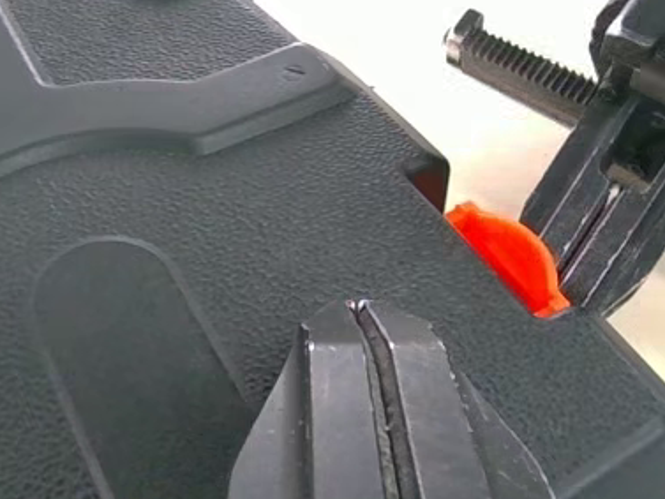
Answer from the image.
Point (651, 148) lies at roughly 6 in from the camera.
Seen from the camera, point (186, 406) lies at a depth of 4 in.
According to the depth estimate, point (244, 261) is 5 in from the camera.
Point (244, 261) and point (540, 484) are 3 in apart.
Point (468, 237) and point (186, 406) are 2 in apart.
